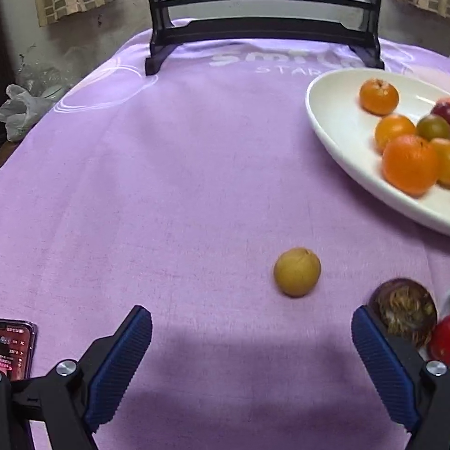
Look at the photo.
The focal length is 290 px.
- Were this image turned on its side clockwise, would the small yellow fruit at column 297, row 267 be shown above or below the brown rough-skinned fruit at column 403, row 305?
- Above.
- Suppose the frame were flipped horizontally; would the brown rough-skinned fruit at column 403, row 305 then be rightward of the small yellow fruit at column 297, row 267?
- No.
